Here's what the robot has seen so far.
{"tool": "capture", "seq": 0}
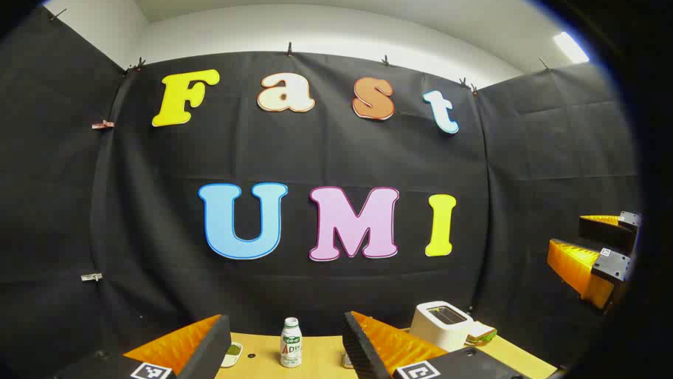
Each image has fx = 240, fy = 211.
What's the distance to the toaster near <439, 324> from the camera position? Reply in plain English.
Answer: The photo places the toaster near <439, 324> at a depth of 529 millimetres.
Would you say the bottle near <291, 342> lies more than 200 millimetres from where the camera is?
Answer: Yes
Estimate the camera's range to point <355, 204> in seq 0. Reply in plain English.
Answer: The camera is separated from point <355, 204> in seq 0 by 897 millimetres.
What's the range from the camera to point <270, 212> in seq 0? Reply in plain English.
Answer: Relative to the camera, point <270, 212> in seq 0 sits at a depth of 817 millimetres.
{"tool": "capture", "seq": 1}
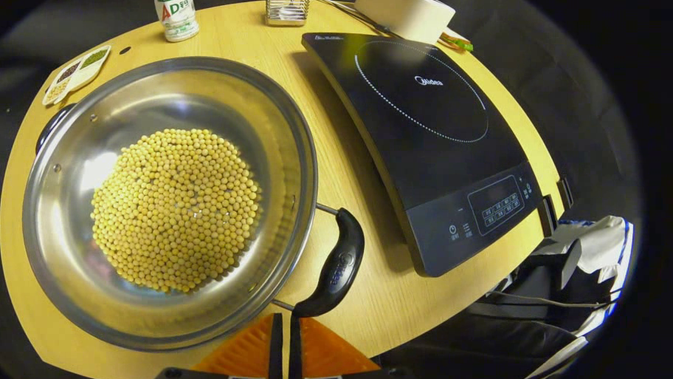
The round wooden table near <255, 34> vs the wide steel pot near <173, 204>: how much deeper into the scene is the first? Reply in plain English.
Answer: The round wooden table near <255, 34> is more remote from the camera than the wide steel pot near <173, 204> by 146 millimetres.
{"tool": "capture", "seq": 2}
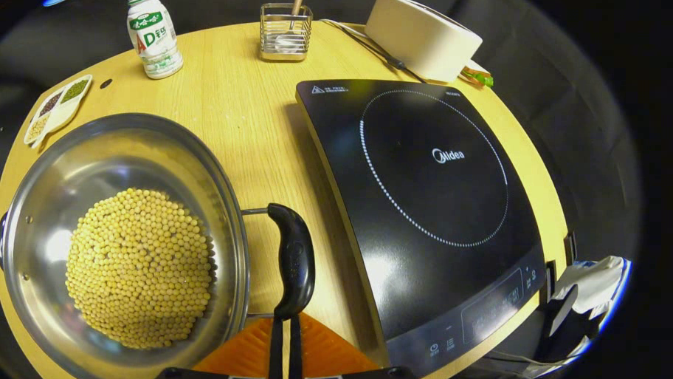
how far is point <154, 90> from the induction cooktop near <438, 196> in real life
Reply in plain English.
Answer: Measured point to point, the induction cooktop near <438, 196> and point <154, 90> are 406 millimetres apart.
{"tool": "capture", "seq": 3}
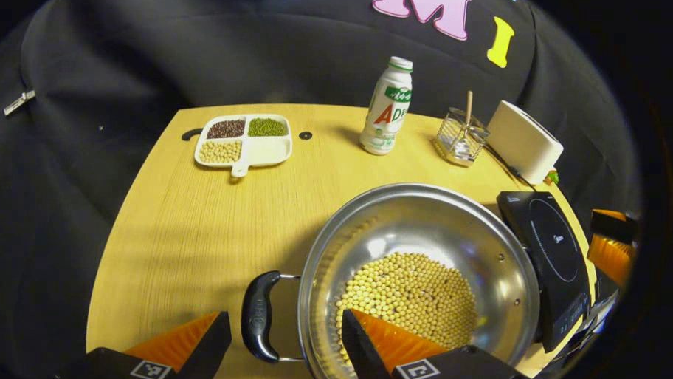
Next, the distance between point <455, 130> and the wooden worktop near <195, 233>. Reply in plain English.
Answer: Straight-line distance, point <455, 130> to the wooden worktop near <195, 233>: 517 millimetres.
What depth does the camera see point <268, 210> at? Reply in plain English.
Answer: Looking through the camera, point <268, 210> is about 292 millimetres away.
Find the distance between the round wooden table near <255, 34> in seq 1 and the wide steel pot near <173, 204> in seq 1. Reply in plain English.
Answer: The vector from the round wooden table near <255, 34> in seq 1 to the wide steel pot near <173, 204> in seq 1 has a length of 367 millimetres.
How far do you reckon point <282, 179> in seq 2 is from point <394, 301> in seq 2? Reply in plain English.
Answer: From point <282, 179> in seq 2 to point <394, 301> in seq 2 it is 166 millimetres.
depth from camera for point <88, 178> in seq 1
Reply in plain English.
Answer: As far as I can tell, point <88, 178> in seq 1 is 142 millimetres from the camera.
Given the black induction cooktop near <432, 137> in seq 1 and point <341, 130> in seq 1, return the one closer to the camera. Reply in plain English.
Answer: From the camera's viewpoint, the closer of the black induction cooktop near <432, 137> in seq 1 and point <341, 130> in seq 1 is the black induction cooktop near <432, 137> in seq 1.
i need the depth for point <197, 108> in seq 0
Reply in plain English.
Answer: The photo places point <197, 108> in seq 0 at a depth of 805 millimetres.
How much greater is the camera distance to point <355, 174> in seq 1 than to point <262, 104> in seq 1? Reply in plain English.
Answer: Relative to point <262, 104> in seq 1, point <355, 174> in seq 1 is further back by 64 millimetres.
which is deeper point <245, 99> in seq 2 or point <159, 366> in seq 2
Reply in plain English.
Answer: Comparing point <245, 99> in seq 2 with point <159, 366> in seq 2, the object at greater depth is point <245, 99> in seq 2.
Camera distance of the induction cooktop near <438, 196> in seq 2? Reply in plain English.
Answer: Seen from the camera, the induction cooktop near <438, 196> in seq 2 lies at a depth of 204 millimetres.
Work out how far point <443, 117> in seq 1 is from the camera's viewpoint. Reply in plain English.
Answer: Relative to the camera, point <443, 117> in seq 1 sits at a depth of 250 millimetres.
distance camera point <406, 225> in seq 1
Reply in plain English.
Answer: Seen from the camera, point <406, 225> in seq 1 lies at a depth of 195 millimetres.
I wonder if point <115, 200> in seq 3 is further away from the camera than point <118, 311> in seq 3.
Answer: Yes
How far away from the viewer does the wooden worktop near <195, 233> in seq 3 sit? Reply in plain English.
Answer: Seen from the camera, the wooden worktop near <195, 233> in seq 3 lies at a depth of 240 millimetres.
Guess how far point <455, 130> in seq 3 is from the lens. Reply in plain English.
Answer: Measured from the camera, point <455, 130> in seq 3 is 450 millimetres away.
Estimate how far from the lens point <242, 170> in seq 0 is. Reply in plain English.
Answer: The distance from the camera to point <242, 170> in seq 0 is 814 millimetres.
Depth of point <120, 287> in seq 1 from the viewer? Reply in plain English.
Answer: Point <120, 287> in seq 1 lies at roughly 124 millimetres from the camera.
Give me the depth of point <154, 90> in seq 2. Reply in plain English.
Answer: Along the camera's viewing axis, point <154, 90> in seq 2 is 250 millimetres out.
